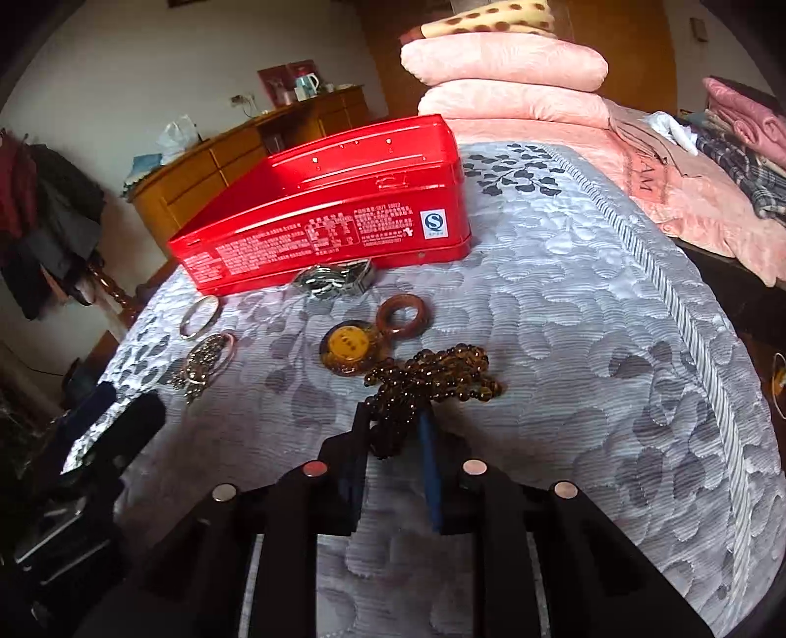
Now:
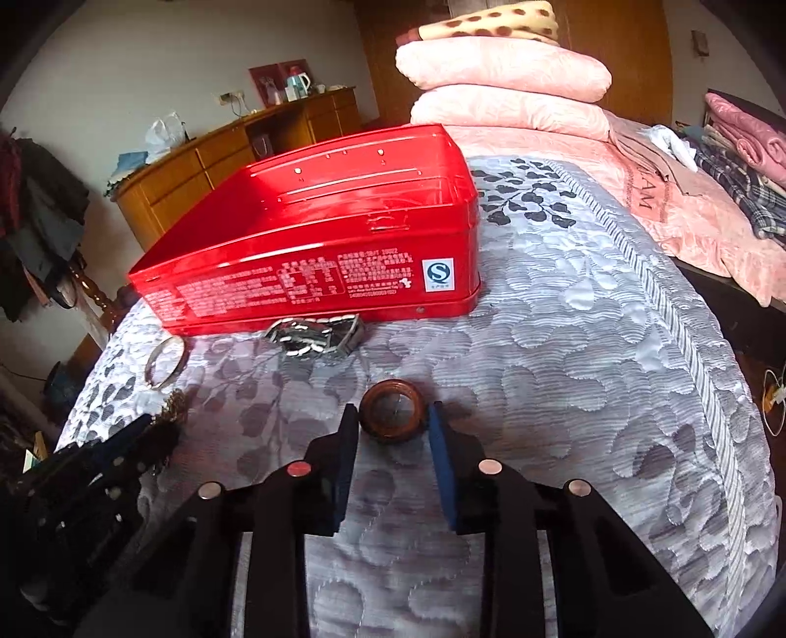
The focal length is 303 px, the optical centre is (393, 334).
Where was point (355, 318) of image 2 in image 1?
[368, 261]
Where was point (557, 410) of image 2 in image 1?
[536, 324]
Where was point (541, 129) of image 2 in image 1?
[543, 119]
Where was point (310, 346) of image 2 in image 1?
[331, 284]
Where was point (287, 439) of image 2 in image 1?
[311, 357]
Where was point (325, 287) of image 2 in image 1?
[344, 238]
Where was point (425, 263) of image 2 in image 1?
[423, 214]
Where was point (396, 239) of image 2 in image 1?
[399, 194]
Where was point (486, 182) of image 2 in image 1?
[483, 164]
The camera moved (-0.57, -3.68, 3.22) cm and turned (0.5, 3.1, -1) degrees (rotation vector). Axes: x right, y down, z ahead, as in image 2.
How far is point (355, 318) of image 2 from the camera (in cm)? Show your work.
In image 1: (368, 261)
Lens distortion: small
Without the rotation = (368, 261) rotated by (-0.5, -3.1, 1) degrees = (353, 263)
Disparity in y = 263 - 318 = -55 px
Pixels from centre = 263 - 334 = -71 px
Depth = (focal length * move down - pixels from centre * move ahead) / disparity = (303 * (-3.68) - (-71) * 3.22) / (-55) = (-1115.04 - (-228.62)) / (-55) = -886.42 / (-55) = 16.1 cm
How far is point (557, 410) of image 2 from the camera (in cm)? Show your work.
In image 1: (536, 324)
Lens distortion: too large to triangulate
Depth: about 11.7 cm
